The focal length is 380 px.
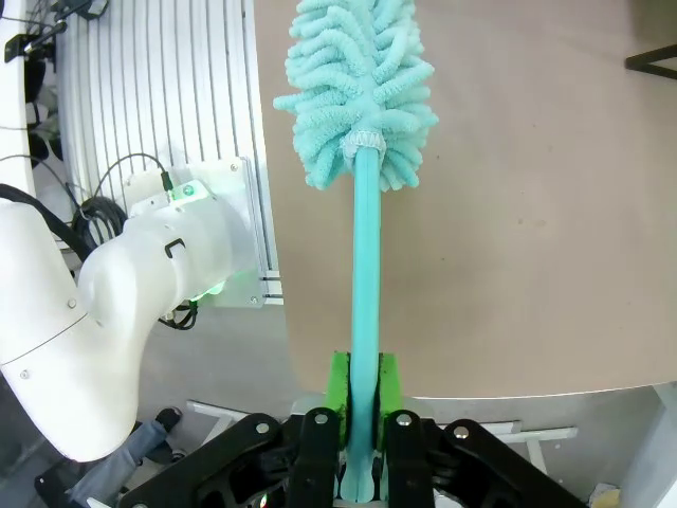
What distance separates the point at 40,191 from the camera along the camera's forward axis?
0.561m

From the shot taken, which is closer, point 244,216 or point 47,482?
point 244,216

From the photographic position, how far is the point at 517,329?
39.3cm

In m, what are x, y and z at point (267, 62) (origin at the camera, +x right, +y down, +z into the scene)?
(-0.073, -0.207, 0.352)

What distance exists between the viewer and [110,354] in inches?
11.98

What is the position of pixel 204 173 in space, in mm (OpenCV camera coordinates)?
(-204, -138, 549)

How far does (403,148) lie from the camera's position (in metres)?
0.159

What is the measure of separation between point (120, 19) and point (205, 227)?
1.407ft

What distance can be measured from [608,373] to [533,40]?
0.401 m

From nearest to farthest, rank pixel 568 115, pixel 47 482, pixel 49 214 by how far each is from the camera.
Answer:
pixel 568 115 < pixel 49 214 < pixel 47 482

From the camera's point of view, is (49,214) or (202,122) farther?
(202,122)

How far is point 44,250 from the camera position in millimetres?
266

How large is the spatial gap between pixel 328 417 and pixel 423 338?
33.4 cm

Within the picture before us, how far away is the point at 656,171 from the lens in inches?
11.84

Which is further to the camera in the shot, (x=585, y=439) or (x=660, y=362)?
(x=585, y=439)

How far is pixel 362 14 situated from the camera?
6.17 inches

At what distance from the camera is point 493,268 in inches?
14.84

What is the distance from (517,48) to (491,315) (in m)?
0.282

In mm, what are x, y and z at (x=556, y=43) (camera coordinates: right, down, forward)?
(215, -216, 287)

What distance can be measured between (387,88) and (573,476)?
211.7 centimetres

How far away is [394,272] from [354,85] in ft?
0.888

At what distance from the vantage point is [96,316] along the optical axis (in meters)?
0.313

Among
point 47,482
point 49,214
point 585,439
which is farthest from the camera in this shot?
point 47,482
